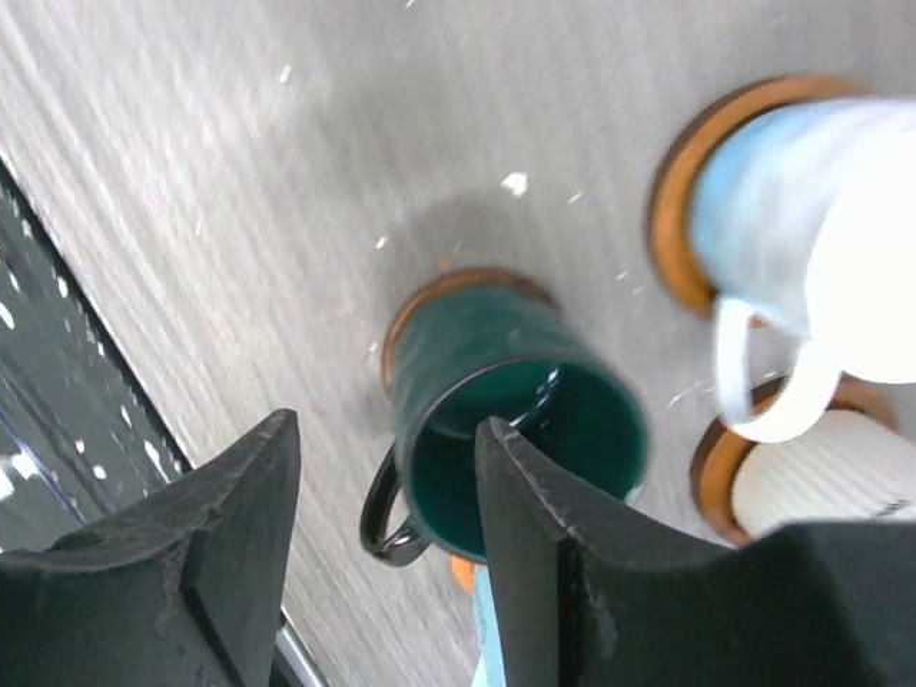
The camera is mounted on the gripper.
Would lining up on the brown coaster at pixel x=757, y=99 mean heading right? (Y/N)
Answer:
Y
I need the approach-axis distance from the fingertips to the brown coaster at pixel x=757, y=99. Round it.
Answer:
6 in
